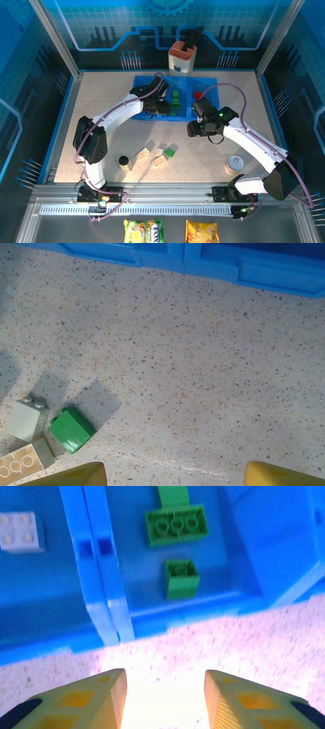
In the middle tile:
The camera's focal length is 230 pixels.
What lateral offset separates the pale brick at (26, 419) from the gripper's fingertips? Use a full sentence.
The horizontal offset in the image from the tool tip to the pale brick at (26, 419) is 6.2 in to the left.
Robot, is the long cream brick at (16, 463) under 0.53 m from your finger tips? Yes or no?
Yes.
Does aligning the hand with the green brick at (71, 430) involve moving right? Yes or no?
No.
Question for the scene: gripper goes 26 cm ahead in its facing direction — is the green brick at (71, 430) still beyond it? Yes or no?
No.
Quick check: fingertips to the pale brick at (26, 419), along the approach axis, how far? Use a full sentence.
Along where the gripper points, the separation between its tips and the pale brick at (26, 419) is 5.4 in.
